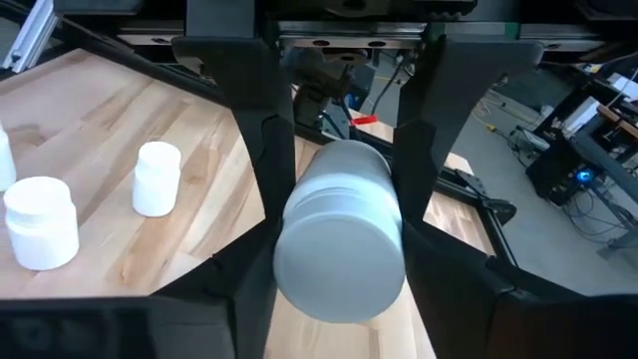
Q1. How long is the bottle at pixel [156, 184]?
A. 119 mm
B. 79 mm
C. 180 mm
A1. B

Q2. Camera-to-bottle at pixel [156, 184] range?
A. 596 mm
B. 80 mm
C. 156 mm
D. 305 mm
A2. D

